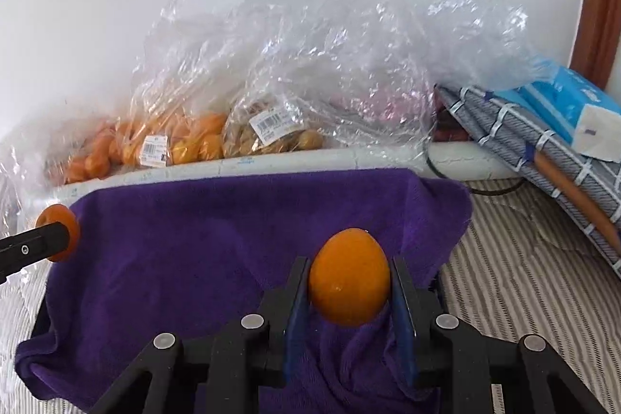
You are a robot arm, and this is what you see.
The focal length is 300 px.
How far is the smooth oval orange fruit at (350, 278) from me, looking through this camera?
About 100 millimeters.

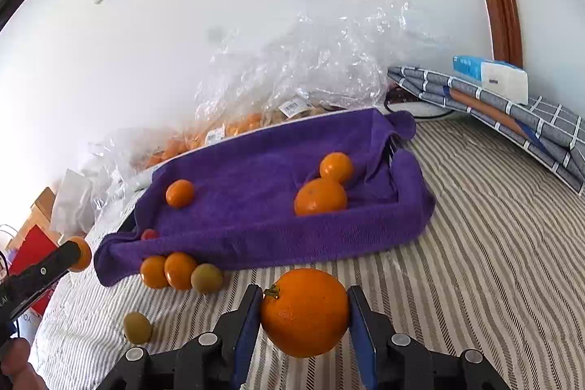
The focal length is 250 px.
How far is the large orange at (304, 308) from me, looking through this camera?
About 97 millimeters.

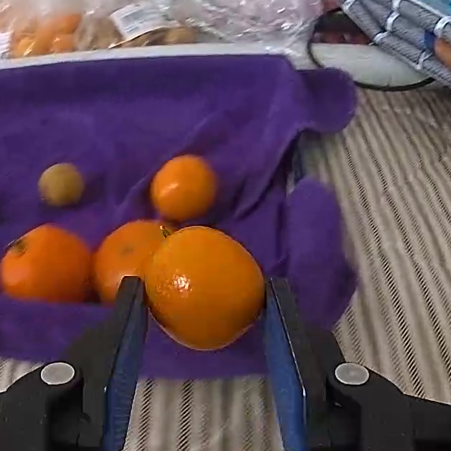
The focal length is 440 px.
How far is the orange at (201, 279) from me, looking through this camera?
About 107 millimeters.

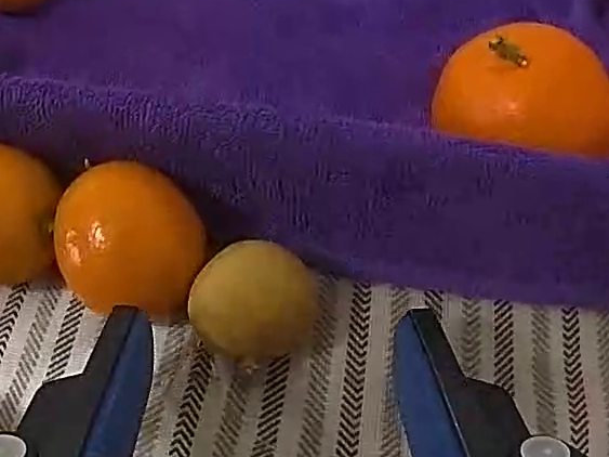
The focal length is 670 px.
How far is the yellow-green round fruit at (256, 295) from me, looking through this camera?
About 124 millimeters.

